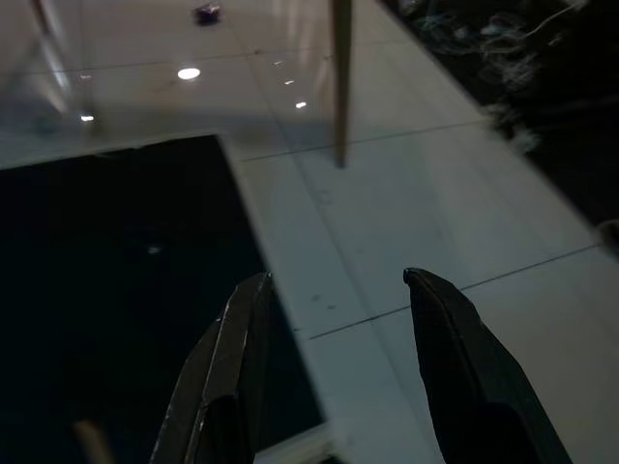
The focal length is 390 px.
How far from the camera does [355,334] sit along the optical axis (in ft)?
2.824

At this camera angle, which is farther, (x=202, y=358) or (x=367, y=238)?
(x=367, y=238)

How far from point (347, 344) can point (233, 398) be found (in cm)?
81.6

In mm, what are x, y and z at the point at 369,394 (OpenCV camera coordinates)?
(125, 346, 803)

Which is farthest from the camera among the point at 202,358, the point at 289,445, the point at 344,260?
the point at 344,260

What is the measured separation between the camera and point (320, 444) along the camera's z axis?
2.411 ft

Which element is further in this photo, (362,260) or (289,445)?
(362,260)

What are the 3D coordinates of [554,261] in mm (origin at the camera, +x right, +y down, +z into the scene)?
(632, 90, 1004)

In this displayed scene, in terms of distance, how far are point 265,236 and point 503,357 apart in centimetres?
89.5

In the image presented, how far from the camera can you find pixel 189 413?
0.217 feet

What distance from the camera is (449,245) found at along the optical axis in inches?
39.49

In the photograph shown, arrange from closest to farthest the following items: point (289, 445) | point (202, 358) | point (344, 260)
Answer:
point (202, 358) → point (289, 445) → point (344, 260)

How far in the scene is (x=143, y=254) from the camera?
2.903 ft

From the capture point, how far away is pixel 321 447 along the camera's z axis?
0.733 m

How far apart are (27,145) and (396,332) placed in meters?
1.046

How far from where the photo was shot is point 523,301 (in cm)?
91.6

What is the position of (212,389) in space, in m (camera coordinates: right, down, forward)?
(-0.017, 0.029, 0.070)

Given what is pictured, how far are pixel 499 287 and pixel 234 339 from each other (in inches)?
38.63

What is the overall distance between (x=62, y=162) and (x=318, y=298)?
0.742 m

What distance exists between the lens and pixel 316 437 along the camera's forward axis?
74.2 centimetres

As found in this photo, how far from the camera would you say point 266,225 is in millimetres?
976

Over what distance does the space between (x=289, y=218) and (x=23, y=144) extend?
729mm

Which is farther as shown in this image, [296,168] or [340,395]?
[296,168]
